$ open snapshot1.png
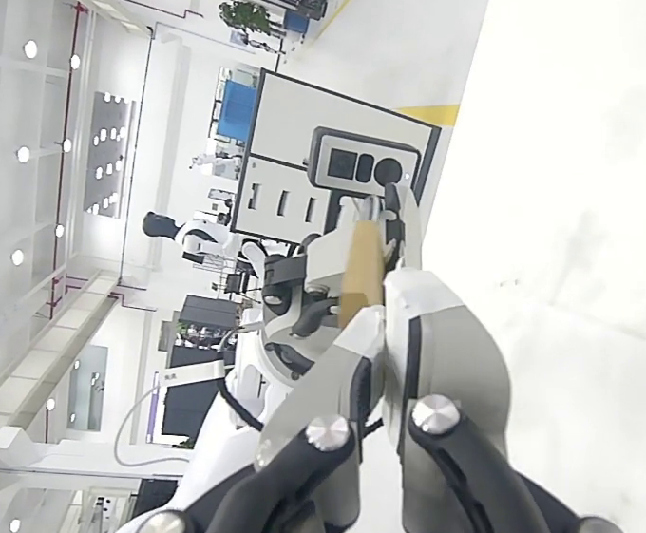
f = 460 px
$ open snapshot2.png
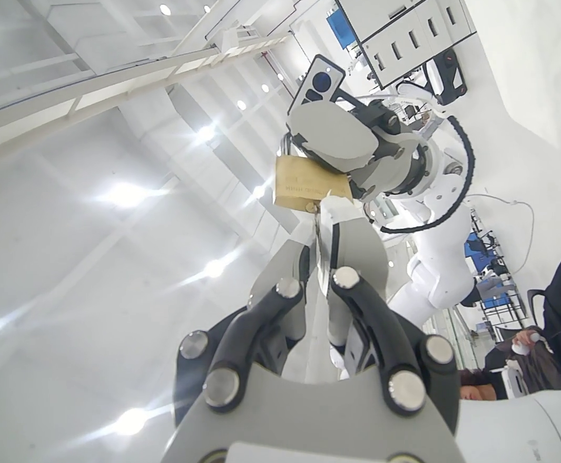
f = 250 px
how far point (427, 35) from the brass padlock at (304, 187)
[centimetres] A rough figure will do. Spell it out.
two hundred forty-four centimetres
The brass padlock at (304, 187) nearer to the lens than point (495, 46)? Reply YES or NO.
YES
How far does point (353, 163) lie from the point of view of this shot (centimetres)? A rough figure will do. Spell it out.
fourteen centimetres
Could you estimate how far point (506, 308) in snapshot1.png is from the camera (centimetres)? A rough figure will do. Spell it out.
forty centimetres
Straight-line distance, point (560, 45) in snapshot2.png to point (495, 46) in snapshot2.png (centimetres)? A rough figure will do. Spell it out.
eighteen centimetres
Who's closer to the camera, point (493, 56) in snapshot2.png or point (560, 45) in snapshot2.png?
point (560, 45) in snapshot2.png
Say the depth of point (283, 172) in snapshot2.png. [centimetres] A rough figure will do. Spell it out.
fourteen centimetres
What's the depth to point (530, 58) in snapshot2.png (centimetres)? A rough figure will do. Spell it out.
twenty-seven centimetres
